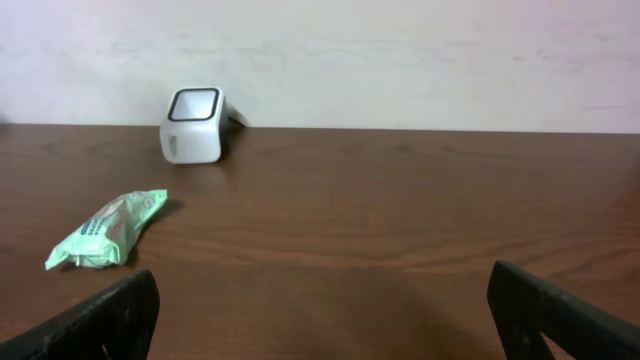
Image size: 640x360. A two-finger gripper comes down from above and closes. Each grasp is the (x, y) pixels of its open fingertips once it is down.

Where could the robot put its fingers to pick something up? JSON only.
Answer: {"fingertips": [[42, 265], [136, 258]]}

